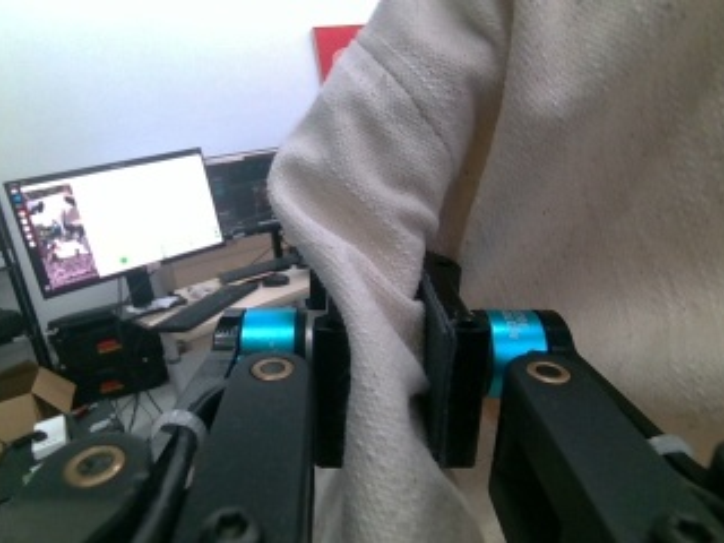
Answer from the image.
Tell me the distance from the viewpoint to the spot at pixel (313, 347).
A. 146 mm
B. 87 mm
B
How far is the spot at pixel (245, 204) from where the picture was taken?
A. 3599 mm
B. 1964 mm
B
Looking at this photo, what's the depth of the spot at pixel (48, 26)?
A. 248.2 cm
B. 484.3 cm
A
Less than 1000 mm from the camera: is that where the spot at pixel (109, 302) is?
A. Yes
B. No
B
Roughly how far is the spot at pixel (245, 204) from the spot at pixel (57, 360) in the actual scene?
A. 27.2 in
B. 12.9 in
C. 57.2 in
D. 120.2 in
C
